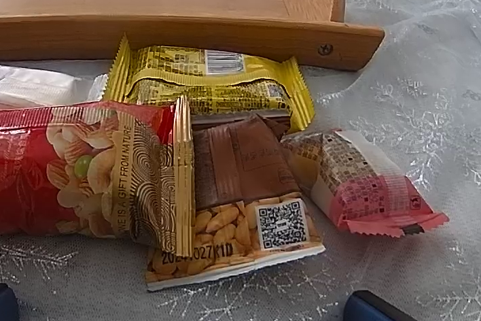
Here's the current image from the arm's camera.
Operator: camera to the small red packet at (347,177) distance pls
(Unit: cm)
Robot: 16 cm
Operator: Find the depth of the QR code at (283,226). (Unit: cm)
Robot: 15 cm
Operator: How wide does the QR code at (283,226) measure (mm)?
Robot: 15 mm
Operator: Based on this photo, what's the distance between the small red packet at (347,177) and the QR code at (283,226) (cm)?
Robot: 3 cm
